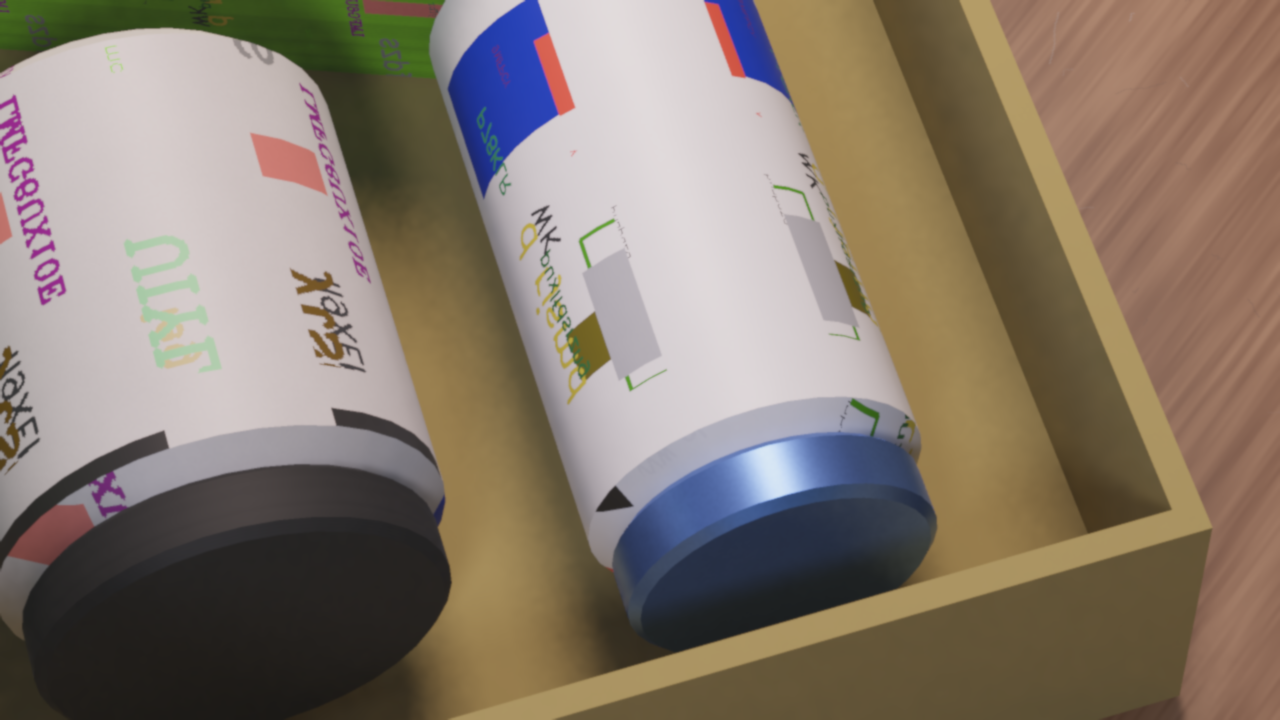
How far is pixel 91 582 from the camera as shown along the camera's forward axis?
2.292 ft

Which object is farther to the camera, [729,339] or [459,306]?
[459,306]

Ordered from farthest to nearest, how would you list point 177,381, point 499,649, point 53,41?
point 53,41 → point 499,649 → point 177,381

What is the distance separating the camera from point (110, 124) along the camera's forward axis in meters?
0.734

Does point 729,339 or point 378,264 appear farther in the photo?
point 378,264

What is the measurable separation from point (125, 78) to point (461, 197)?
110mm

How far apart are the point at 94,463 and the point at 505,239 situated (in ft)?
0.357

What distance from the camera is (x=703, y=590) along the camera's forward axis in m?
0.734

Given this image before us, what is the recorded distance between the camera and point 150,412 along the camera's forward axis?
703 millimetres

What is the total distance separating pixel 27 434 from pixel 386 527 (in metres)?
0.070

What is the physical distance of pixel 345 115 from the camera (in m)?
0.840

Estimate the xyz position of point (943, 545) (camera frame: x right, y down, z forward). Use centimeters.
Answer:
(6.3, 3.8, 78.2)

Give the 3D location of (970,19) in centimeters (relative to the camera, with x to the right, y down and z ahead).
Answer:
(6.6, -6.8, 75.9)

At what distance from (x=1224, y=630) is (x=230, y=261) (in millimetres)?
217

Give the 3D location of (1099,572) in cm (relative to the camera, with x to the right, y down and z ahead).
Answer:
(8.6, 4.0, 70.3)

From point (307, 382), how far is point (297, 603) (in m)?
0.043

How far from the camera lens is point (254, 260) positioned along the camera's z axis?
724 mm

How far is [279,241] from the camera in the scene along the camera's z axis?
73.0 centimetres

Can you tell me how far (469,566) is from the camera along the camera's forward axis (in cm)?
78.4

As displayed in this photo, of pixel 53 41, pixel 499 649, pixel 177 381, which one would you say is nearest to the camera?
pixel 177 381

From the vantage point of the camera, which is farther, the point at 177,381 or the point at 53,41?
the point at 53,41

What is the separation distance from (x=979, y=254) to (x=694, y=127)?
0.289 feet

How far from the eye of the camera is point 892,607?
696mm
